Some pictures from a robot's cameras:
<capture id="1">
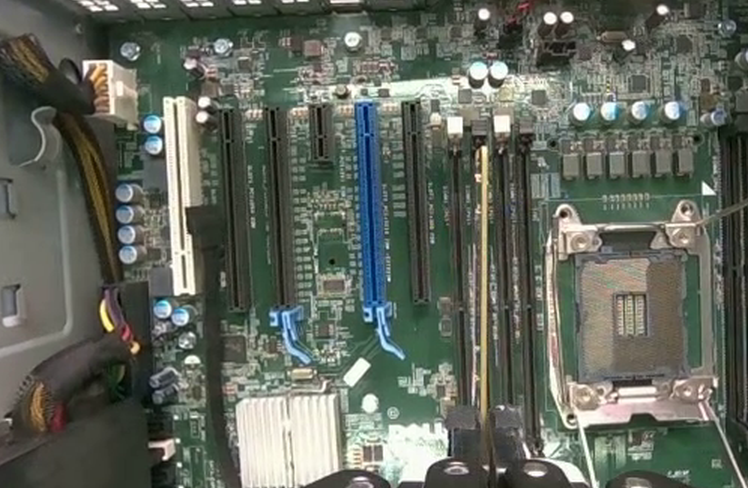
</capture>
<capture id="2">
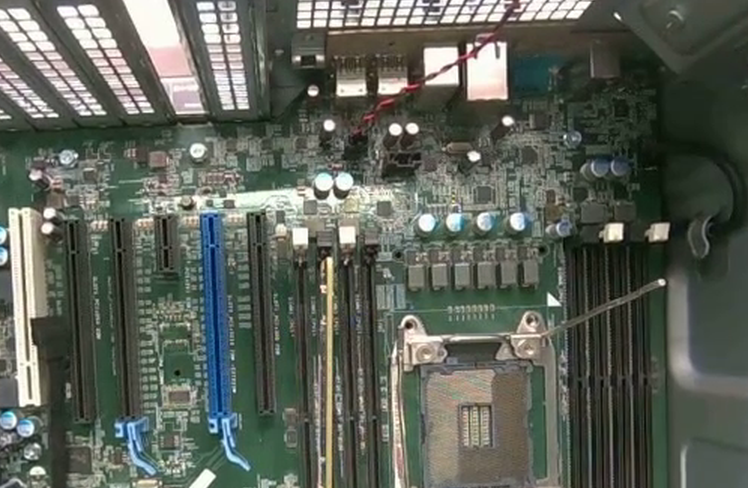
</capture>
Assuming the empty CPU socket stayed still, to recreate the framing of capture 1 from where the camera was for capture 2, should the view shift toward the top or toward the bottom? toward the bottom
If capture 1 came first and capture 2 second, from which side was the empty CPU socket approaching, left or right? right
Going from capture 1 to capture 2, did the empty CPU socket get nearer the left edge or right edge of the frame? left edge
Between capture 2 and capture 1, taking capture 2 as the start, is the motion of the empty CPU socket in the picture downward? no
